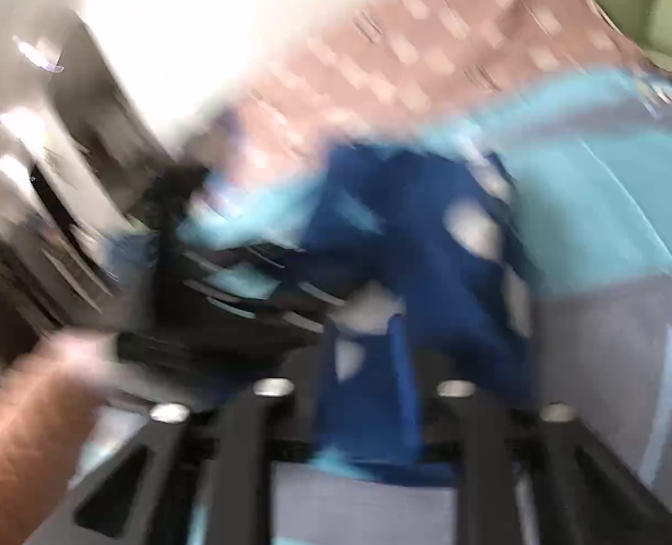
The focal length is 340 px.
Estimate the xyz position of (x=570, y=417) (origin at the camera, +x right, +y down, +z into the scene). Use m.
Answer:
(0.055, 0.037, 0.063)

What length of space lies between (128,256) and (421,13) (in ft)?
5.157

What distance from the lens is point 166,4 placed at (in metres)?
1.306

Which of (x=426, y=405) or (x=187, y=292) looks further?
(x=187, y=292)

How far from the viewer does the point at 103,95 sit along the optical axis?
2743 millimetres

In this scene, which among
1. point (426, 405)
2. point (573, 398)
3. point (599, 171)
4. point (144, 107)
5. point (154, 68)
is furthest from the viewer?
point (144, 107)

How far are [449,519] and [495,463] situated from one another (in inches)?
5.63

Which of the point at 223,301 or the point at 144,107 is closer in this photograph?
the point at 223,301

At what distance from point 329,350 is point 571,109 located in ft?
2.106

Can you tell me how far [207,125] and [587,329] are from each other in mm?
1865

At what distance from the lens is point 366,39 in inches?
42.75

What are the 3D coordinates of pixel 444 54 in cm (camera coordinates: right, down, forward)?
(35.4, -71.9, 92.5)

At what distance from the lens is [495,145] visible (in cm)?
47.6

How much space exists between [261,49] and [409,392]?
1.699 m

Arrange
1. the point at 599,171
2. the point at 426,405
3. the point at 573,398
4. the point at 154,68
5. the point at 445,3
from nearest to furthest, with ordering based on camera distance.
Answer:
the point at 426,405
the point at 573,398
the point at 599,171
the point at 445,3
the point at 154,68

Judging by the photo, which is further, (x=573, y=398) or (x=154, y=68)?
(x=154, y=68)

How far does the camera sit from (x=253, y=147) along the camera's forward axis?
142.7 centimetres

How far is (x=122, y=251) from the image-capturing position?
1348 millimetres

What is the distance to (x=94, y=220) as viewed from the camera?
3.033 metres

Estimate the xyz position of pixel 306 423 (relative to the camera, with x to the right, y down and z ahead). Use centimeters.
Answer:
(-0.7, 3.5, 7.4)

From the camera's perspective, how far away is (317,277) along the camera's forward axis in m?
0.225

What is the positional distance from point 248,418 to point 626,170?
16.63 inches

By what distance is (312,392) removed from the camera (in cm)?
8.4
